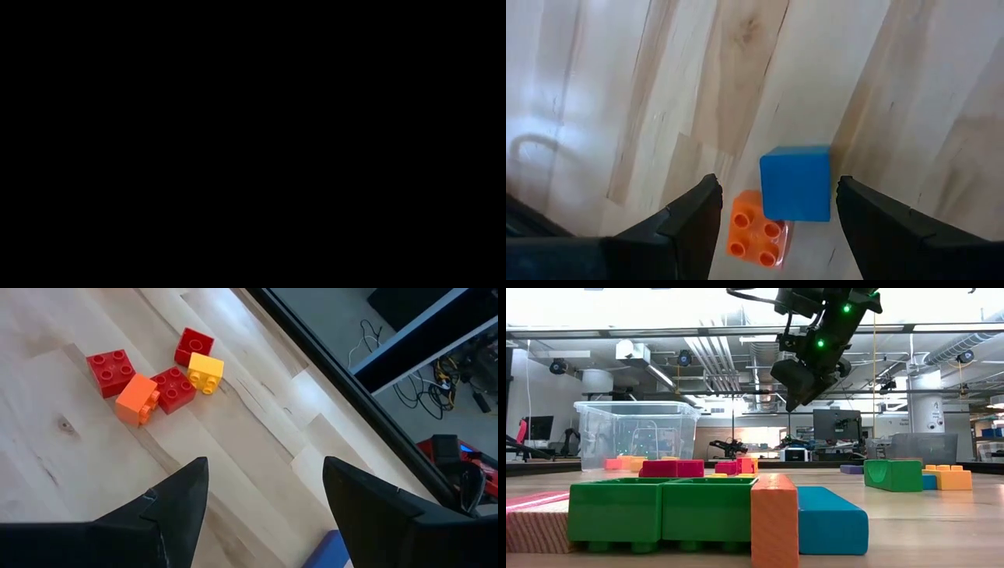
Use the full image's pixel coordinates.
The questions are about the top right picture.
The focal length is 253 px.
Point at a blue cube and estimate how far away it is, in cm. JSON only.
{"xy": [794, 183], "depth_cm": 11.2}
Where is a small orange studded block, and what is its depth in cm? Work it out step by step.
Position in the image: (757, 236)
Edges: (729, 224), (789, 232)
Span in the image = sqrt((789 - 729)^2 + (232 - 224)^2) = 61 px
True span: about 3.1 cm
Distance = focal length * true span / span in the image = 253 * 3.1 / 61 = 12.9 cm
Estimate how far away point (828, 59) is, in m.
0.127
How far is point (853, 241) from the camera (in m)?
0.090
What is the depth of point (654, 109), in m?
0.162
